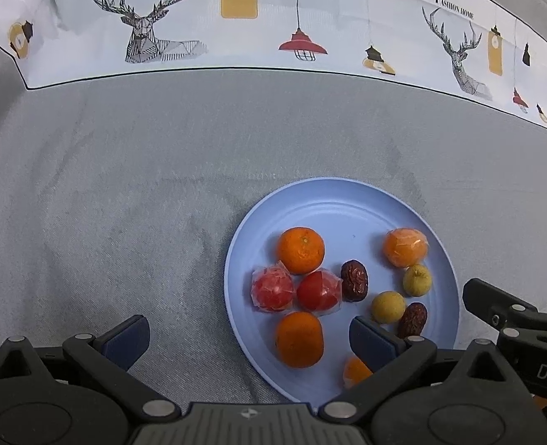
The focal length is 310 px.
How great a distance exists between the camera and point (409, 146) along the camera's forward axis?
0.36 meters

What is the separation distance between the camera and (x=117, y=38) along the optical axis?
38.0 cm

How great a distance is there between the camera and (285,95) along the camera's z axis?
37.4 cm

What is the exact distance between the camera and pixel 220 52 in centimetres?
40.9

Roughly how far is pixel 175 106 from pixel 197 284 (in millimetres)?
220

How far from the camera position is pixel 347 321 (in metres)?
0.22

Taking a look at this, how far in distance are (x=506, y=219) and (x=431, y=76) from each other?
1.057 feet

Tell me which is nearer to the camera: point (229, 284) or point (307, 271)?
point (229, 284)

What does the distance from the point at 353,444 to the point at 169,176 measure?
271 mm

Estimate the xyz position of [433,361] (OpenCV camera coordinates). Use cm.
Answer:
(5.1, 4.2, 8.1)

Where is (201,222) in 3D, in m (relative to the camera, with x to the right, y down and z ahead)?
(-0.060, 0.000, 0.255)

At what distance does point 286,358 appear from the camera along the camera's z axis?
0.608 feet

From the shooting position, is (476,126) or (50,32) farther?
(476,126)

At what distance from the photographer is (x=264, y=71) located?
39.8cm

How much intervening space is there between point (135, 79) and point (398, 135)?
1.154ft

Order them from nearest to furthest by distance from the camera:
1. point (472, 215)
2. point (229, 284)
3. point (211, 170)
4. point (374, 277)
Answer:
point (229, 284), point (374, 277), point (211, 170), point (472, 215)

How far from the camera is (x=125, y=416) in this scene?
0.06 metres

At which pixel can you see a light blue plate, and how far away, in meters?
(326, 206), 0.274 meters
